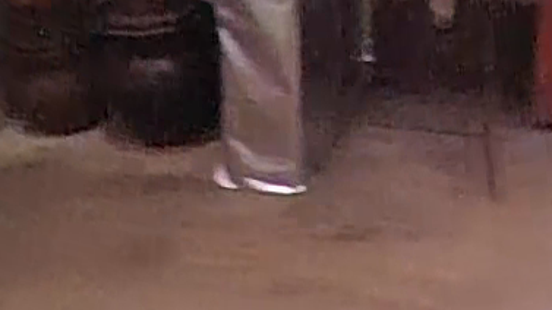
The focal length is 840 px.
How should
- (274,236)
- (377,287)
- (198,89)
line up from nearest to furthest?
(377,287), (274,236), (198,89)

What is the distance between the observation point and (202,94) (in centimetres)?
143.6

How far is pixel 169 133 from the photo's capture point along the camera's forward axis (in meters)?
1.57

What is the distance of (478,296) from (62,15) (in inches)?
31.57

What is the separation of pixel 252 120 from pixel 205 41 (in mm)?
143

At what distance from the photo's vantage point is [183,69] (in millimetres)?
1378

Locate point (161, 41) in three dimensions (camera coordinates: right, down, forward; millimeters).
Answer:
(-180, -179, 1329)

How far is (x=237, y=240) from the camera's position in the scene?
128.9 centimetres

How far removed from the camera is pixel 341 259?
1.20 m

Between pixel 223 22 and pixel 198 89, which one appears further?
pixel 198 89

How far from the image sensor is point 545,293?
118.8 cm

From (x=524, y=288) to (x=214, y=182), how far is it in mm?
515

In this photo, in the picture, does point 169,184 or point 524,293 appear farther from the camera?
point 169,184

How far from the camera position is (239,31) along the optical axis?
1196 mm

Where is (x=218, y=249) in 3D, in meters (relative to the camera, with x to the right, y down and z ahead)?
(-0.085, 0.141, 1.267)

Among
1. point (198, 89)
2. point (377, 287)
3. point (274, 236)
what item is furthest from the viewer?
point (198, 89)

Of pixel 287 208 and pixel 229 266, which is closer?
pixel 229 266

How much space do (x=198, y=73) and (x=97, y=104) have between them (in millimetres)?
313

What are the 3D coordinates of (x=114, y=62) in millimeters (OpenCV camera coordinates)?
(-276, -160, 1452)

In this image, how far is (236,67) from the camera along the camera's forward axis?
4.021ft

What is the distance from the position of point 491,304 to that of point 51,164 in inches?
32.66

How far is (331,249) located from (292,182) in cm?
16.2

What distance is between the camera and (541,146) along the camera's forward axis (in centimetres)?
153.2
